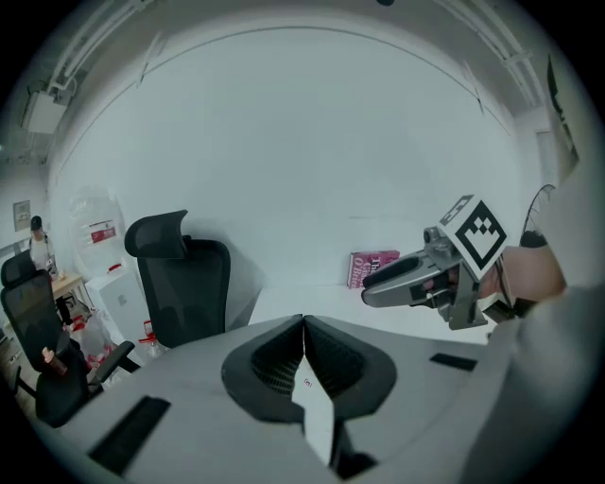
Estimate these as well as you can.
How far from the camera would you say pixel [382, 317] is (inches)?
17.8 in.
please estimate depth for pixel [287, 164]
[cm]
51.0 cm.
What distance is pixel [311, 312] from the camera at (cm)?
48.7 cm.
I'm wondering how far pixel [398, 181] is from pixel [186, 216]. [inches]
38.1 in.
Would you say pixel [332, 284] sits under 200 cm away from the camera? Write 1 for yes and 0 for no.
1
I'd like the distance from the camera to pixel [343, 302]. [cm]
53.9 cm.
